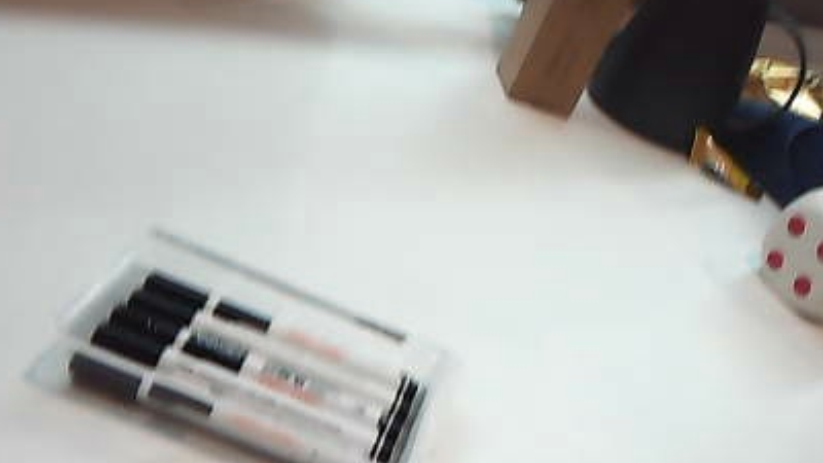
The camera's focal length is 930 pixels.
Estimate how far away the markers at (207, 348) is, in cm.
43.5
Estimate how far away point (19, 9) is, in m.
0.65
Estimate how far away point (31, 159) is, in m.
0.52
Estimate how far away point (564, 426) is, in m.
0.51
